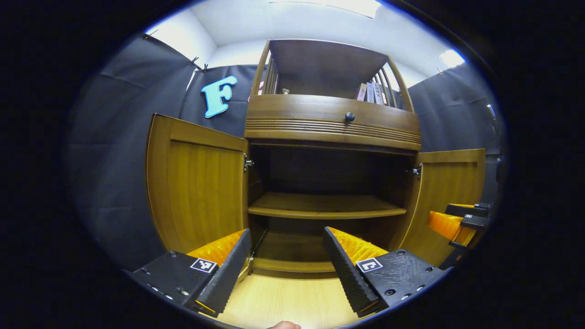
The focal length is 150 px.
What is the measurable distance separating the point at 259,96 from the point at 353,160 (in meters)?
0.54

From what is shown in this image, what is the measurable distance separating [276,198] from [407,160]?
48.4 centimetres

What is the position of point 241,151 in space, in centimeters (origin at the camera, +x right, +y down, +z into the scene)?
(-11.9, -3.9, 33.0)

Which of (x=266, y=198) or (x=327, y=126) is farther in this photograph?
(x=266, y=198)

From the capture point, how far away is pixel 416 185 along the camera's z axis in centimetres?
31.5

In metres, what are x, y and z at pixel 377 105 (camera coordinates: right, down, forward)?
(0.249, -0.198, 0.337)

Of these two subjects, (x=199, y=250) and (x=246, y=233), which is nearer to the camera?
(x=199, y=250)

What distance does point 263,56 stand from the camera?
381 mm

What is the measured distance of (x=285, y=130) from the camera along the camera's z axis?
34.6 centimetres

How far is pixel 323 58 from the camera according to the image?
0.50m

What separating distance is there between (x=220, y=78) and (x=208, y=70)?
0.17 m

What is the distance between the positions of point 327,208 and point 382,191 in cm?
31.8

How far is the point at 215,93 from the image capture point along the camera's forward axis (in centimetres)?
71.5

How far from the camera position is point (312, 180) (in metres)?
0.68

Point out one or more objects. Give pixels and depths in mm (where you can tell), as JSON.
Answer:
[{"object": "pale wooden floor", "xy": [288, 301]}, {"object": "shoe cabinet", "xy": [331, 123], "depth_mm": 343}, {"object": "round dark knob", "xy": [349, 117], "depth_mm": 328}]

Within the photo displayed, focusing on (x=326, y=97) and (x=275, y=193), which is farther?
(x=275, y=193)

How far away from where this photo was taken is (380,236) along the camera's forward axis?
1.544ft

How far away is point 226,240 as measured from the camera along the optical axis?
0.10 metres
